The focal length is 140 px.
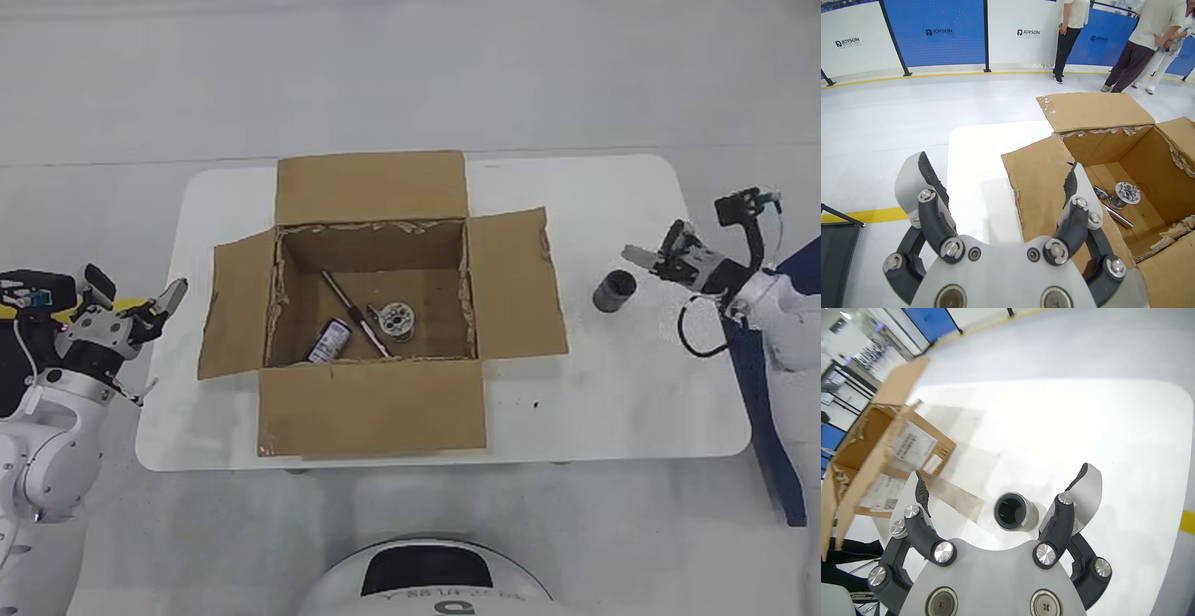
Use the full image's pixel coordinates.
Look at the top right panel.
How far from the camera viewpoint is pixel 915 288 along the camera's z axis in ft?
0.176

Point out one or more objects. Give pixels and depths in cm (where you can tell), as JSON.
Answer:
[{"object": "box", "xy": [1113, 186]}, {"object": "flange", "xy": [1124, 195], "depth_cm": 31.8}]

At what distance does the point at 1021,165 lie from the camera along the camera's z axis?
0.267 meters

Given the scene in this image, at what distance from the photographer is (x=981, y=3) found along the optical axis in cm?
198.3

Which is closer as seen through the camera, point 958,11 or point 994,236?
point 994,236

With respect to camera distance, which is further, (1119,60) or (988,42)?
(988,42)

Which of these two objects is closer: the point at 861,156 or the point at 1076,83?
the point at 861,156

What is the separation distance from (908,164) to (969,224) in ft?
0.867

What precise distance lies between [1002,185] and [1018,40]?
2.997 metres

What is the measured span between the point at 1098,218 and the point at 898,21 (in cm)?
323.0

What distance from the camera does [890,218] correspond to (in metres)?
0.944

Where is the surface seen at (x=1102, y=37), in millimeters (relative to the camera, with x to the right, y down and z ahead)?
(1941, -2303, 2494)

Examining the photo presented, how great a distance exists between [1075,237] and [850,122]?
8.027 ft

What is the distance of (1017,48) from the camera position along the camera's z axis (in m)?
2.535

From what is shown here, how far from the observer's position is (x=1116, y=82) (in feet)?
7.129

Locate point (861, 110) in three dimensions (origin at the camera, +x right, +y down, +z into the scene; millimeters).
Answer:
(-1852, -604, 1715)

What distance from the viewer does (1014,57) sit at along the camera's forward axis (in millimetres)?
2651

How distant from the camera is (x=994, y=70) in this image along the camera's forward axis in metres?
2.726
